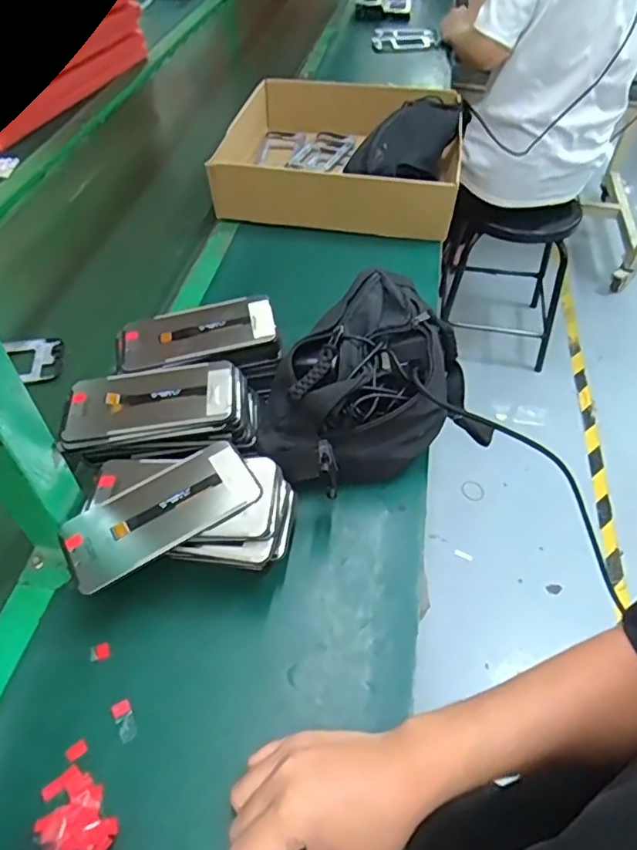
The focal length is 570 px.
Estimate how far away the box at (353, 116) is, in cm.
92.9
